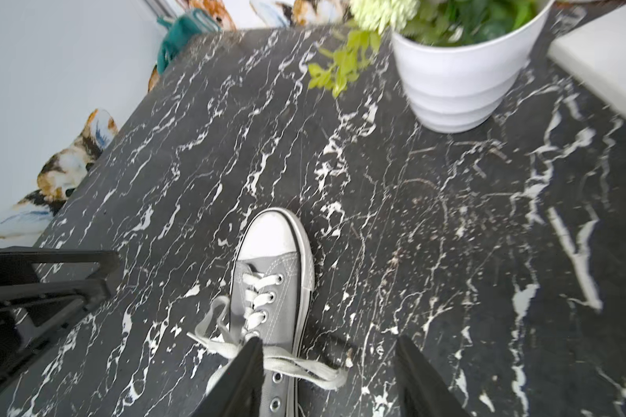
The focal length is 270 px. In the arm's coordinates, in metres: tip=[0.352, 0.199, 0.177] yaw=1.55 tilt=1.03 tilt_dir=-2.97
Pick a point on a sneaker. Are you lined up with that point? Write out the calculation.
Sneaker: pixel (266, 306)
Spot straight below the gripper: (394, 361)
Error right in the picture ≈ -0.103 m
Error up in the picture ≈ 0.040 m
Picture right, in the arm's axes = (cos(yaw), sin(yaw)) = (cos(1.55), sin(1.55)) = (0.021, 1.000)
Picture up, in the arm's axes = (-sin(yaw), cos(yaw)) = (-1.000, 0.021)
Move = error right × picture right + error up × picture up = -0.103 × (0.021, 1.000) + 0.040 × (-1.000, 0.021) = (-0.042, -0.102) m
New position = tip + move = (0.352, 0.199) + (-0.042, -0.102) = (0.310, 0.097) m
Distance to move = √((-0.042)² + (-0.102)²) = 0.110 m
Lined up (within 0.02 m)? 0.110 ≥ 0.02, so no
